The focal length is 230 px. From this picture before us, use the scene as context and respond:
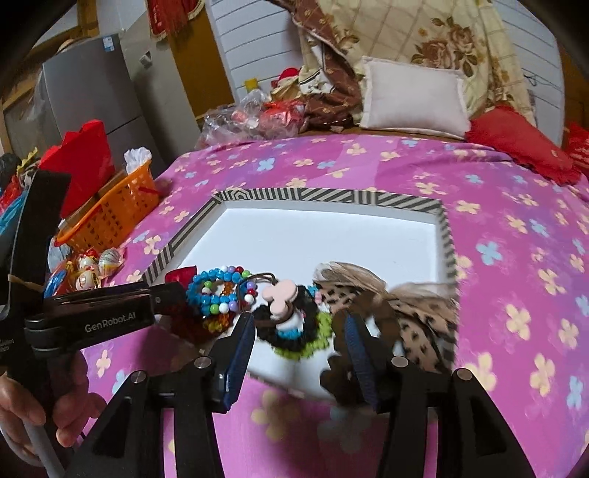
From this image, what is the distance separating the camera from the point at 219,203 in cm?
35.5

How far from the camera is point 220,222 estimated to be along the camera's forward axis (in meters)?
0.348

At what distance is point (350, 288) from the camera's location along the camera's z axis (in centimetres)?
18.6

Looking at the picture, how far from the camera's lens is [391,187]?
324 millimetres

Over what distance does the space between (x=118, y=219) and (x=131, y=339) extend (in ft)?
1.132

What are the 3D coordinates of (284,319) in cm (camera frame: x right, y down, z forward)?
(-1.0, 4.8, 18.3)

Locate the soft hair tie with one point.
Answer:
[291, 325]

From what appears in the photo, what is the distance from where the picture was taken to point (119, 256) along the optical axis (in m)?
0.347

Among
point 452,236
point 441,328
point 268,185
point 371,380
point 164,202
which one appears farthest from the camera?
point 164,202

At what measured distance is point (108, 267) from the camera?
31.5cm

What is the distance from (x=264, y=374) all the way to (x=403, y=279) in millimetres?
155

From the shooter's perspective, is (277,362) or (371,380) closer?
(371,380)

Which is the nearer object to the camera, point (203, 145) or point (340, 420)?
point (340, 420)

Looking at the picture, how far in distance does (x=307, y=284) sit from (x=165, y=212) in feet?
1.363

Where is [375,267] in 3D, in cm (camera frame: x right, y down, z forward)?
(8.1, 0.6, 22.2)

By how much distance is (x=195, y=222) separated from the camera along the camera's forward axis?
316 mm

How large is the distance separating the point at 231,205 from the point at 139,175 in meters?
0.294

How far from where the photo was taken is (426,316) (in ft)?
0.419
